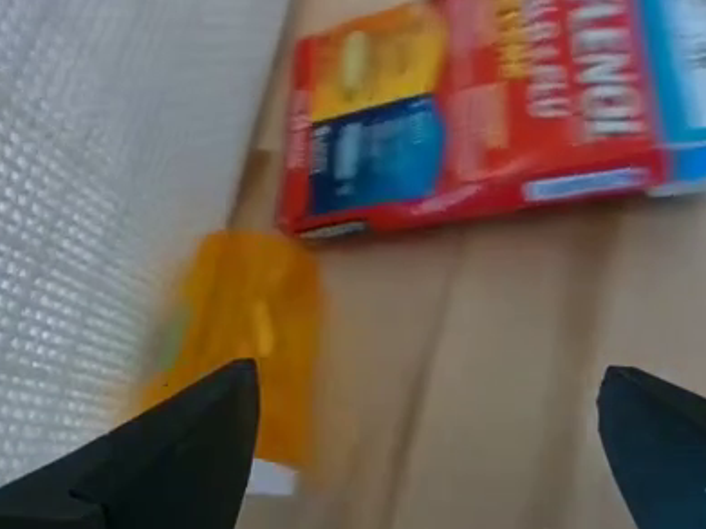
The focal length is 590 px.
Operator: You're trying to reach the red box at (517, 87). Move left or right?
Robot: Should be right.
Operator: how far forward along the gripper's axis is the red box at (517, 87) relative to the finger tips
Robot: About 9 centimetres along the axis.
Operator: Going 10 centimetres along the direction the fingers point: short of the orange vial at (266, 324) still? Write 1 for yes and 0 for no.
Robot: 0
Operator: Looking at this frame, should the TCP go left to align with the orange vial at (266, 324)? Write 1 for yes and 0 for no.
Robot: 1
